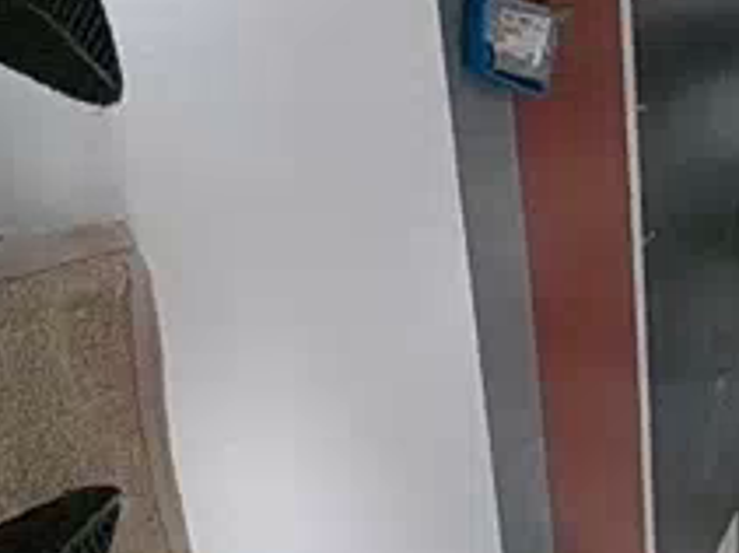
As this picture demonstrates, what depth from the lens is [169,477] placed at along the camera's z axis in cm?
28.9

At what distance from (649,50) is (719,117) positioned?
1098mm

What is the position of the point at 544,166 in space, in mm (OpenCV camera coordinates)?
(533, -334, 2277)

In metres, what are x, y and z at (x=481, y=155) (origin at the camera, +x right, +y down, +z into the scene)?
(0.297, -0.317, 1.987)

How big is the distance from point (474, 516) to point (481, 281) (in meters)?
1.578

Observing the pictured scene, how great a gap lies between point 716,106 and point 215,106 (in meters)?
3.965

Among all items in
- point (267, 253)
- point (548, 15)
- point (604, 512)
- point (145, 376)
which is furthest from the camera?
point (604, 512)

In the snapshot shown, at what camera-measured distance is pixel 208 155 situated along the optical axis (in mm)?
295

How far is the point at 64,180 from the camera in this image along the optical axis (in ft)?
0.827

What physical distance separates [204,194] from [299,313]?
71 millimetres

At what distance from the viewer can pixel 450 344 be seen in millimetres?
427

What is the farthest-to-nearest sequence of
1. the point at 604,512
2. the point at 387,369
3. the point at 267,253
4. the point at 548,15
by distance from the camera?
the point at 604,512
the point at 548,15
the point at 387,369
the point at 267,253

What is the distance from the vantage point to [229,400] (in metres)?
0.309

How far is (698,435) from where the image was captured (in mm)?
3784

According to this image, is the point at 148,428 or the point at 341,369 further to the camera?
the point at 341,369

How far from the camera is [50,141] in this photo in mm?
248

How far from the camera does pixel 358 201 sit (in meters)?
0.361

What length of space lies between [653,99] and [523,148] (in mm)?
1147

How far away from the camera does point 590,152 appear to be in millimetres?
2535

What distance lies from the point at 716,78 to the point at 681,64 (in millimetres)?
599

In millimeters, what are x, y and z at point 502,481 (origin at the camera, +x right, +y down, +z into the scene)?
(387, 593, 2160)

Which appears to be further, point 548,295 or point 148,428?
point 548,295
